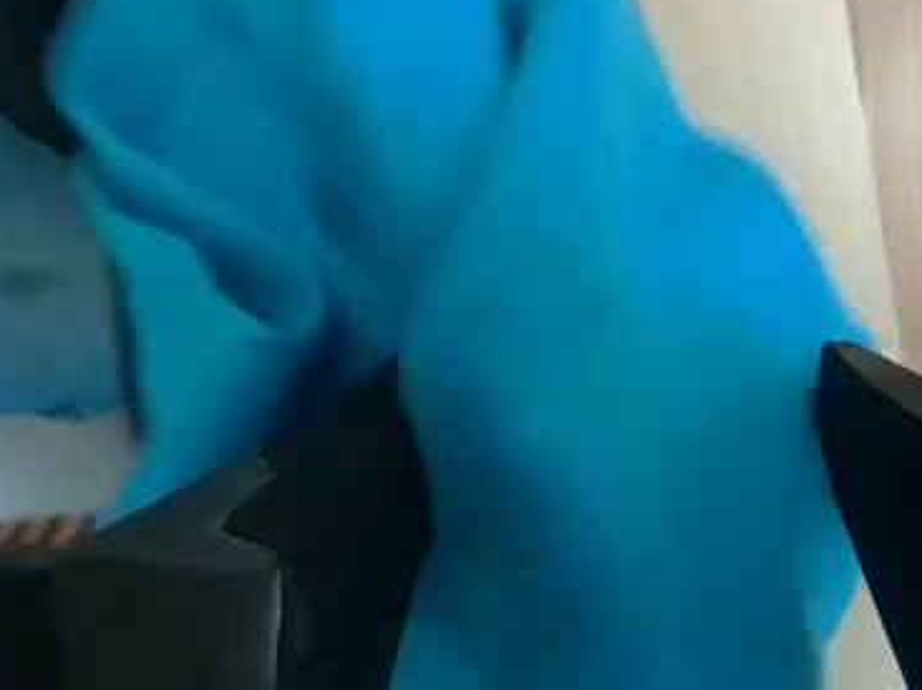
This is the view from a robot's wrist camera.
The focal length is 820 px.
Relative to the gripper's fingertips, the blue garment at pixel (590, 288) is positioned 0.2in to the left, 0.7in up and 0.4in back.
